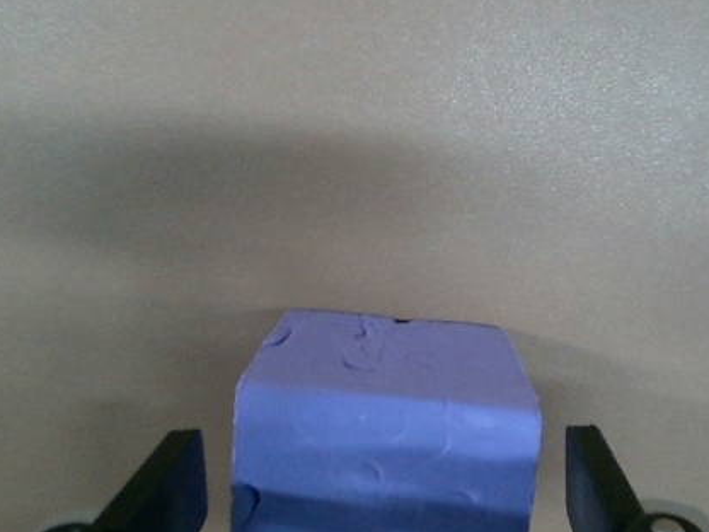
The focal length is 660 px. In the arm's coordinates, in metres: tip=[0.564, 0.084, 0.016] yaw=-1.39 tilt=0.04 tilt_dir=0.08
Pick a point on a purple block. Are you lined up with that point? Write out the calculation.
Purple block: at (386, 462)
Where the gripper would land: (386, 440)
Error right in the image ≈ 0.003 m
Error up in the image ≈ 0.014 m, ignoring height (the point only appears below the landing spot because of the viewpoint)
Image right, in the arm's axes = (cos(yaw), sin(yaw)) = (cos(-1.39), sin(-1.39)) = (0.180, -0.984)
Image up, in the arm's axes = (-sin(yaw), cos(yaw)) = (0.984, 0.180)
Move = error right × image right + error up × image up = 0.003 × (0.180, -0.984) + 0.014 × (0.984, 0.180) = (0.014, 0.000) m
Target = tip + move = (0.564, 0.084) + (0.014, 0.000) = (0.578, 0.084) m
Length of the move = √(0.014² + 0.000²) = 0.014 m
Lined up (within 0.02 m)? 0.014 < 0.02, so yes
